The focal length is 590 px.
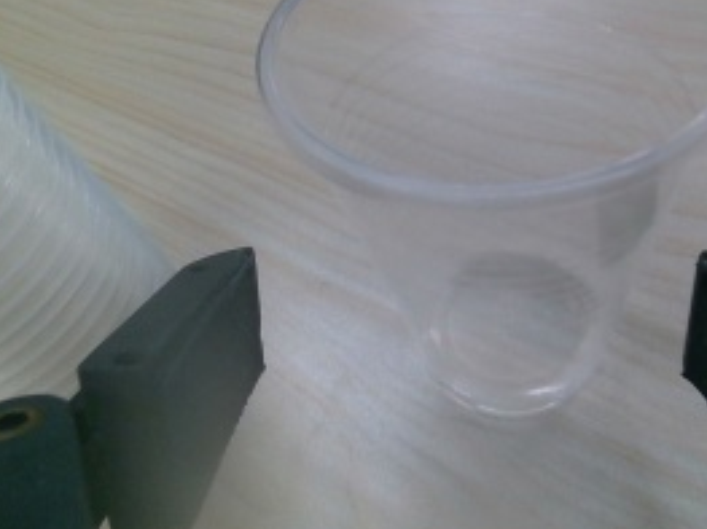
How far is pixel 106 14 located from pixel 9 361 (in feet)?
0.761

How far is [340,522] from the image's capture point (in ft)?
0.446

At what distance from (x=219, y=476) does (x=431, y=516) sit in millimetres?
53

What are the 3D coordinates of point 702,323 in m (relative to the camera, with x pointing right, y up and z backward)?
(0.055, -0.009, -0.087)

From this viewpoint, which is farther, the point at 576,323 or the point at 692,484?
the point at 576,323

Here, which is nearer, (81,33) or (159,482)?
(159,482)

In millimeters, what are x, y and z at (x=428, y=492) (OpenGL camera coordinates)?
(18, -52, -134)

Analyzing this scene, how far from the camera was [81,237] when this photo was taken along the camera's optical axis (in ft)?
0.458

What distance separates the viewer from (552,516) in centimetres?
12.4

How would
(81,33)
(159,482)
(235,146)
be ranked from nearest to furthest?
(159,482)
(235,146)
(81,33)

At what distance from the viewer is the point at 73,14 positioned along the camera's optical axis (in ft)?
1.025

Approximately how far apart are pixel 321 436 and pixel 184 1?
24.0 cm

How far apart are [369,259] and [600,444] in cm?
8.2

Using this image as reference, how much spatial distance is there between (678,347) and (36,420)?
13.6cm

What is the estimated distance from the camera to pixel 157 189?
0.714 ft

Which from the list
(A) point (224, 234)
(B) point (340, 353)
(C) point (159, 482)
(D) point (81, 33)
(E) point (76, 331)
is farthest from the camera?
(D) point (81, 33)

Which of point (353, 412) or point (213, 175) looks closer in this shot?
point (353, 412)

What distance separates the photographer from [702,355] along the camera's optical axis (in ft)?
0.288

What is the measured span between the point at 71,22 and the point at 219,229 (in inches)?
7.21

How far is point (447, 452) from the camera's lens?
0.454 feet

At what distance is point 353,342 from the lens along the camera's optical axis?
162 mm

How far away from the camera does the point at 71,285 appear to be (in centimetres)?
13.7

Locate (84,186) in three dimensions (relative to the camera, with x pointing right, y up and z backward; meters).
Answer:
(-0.063, 0.019, -0.145)
